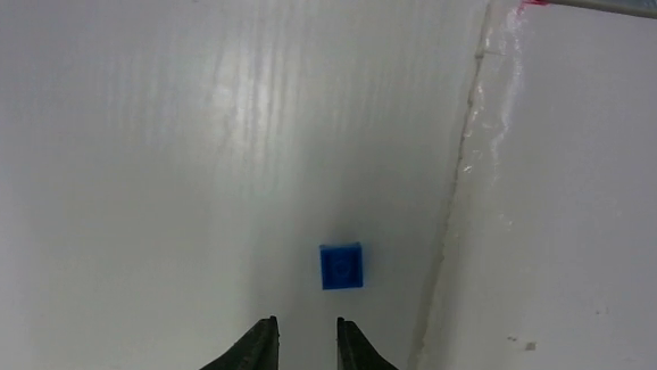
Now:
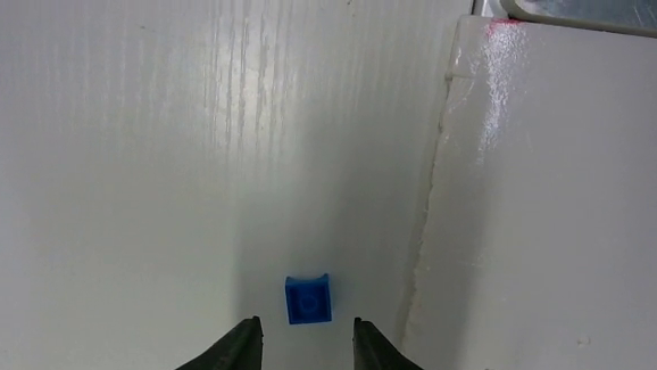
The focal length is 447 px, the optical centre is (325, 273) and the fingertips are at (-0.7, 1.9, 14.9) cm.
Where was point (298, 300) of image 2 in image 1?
[332, 266]
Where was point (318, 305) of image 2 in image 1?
[351, 271]
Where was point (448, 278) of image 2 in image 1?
[474, 246]
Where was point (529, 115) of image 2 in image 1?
[555, 92]
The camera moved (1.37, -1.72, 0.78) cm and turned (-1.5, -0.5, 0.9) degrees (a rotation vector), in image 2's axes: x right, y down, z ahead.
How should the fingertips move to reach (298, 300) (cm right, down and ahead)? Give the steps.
Same point in image 1: (332, 266)
Lens distortion: small
Without the rotation = (332, 266) rotated by (1.5, 0.5, -0.9) degrees = (336, 254)
Parallax in y = 254 − 300 = -46 px
Pixels from centre = 254 − 273 = -19 px
Depth = (focal length × move down − pixels from centre × move ahead) ÷ parallax = (447 × (-1.72) − (-19) × 0.78) ÷ (-46) = (-768.84 − (-14.82)) ÷ (-46) = -754.02 ÷ (-46) = 16.4 cm
Right of the camera = (x − centre x) × depth ÷ focal length = (298 − 325) × 16.4 ÷ 447 = -1.0 cm
Down from the camera = (y − centre y) × depth ÷ focal length = (300 − 273) × 16.4 ÷ 447 = 1.0 cm
From the fingertips = (right, down, depth) − fingertips = (-1.0, 1.0, 16.4) − (-0.7, 1.9, 14.9) = (-0.3, -0.9, 1.5) cm
Between the fingers? no
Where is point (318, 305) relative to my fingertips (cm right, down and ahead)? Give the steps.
Same point in image 1: (351, 271)
Lens distortion: small
Without the rotation = (351, 271) rotated by (1.5, 0.5, -0.9) degrees = (355, 259)
Parallax in y = 259 − 305 = -46 px
Pixels from centre = 259 − 273 = -14 px
Depth = (focal length × move down − pixels from centre × move ahead) ÷ parallax = (447 × (-1.72) − (-14) × 0.78) ÷ (-46) = (-768.84 − (-10.92)) ÷ (-46) = -757.92 ÷ (-46) = 16.5 cm
Right of the camera = (x − centre x) × depth ÷ focal length = (318 − 325) × 16.5 ÷ 447 = -0.3 cm
Down from the camera = (y − centre y) × depth ÷ focal length = (305 − 273) × 16.5 ÷ 447 = 1.2 cm
From the fingertips = (right, down, depth) − fingertips = (-0.3, 1.2, 16.5) − (-0.7, 1.9, 14.9) = (0.4, -0.7, 1.6) cm
Between the fingers? no
